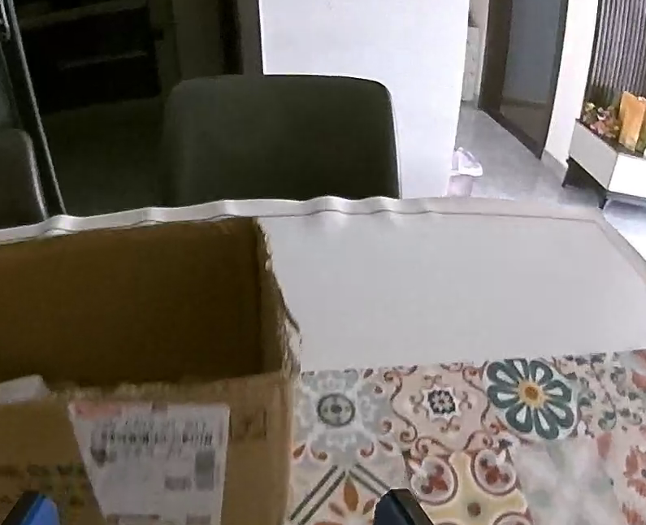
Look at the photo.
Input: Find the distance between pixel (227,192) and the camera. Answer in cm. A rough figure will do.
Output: 80 centimetres.
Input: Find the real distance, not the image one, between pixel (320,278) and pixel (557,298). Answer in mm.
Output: 274 millimetres.
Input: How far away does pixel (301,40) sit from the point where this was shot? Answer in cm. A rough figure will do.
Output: 131 centimetres.
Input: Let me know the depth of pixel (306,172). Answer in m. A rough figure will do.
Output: 0.81 metres.
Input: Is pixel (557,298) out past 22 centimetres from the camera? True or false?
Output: True.
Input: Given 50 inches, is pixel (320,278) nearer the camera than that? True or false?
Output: True.
